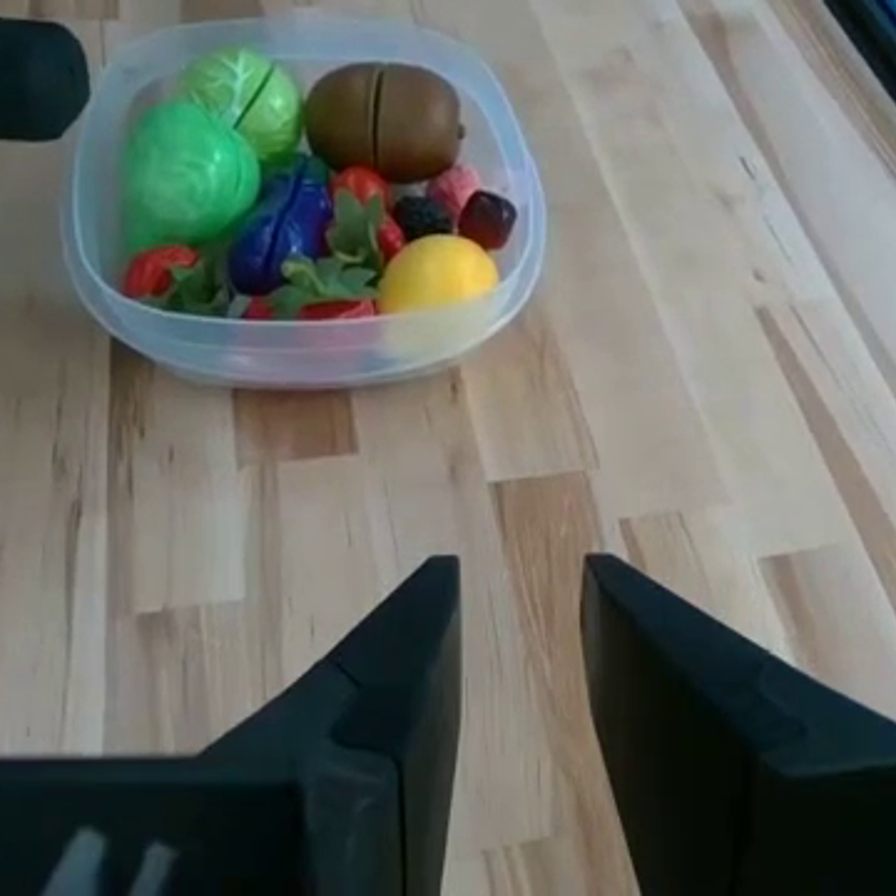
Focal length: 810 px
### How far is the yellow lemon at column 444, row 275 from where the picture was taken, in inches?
11.1

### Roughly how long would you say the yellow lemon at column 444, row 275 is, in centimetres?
4.0

